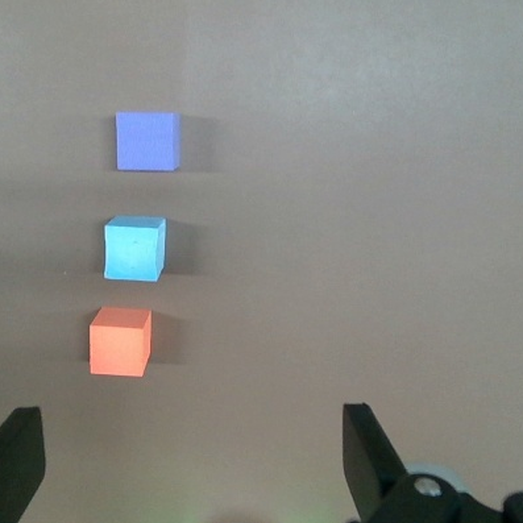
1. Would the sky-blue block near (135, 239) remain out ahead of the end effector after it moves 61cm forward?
Nope
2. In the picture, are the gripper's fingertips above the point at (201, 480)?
Yep
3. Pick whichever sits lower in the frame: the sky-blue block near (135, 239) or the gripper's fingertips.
The gripper's fingertips
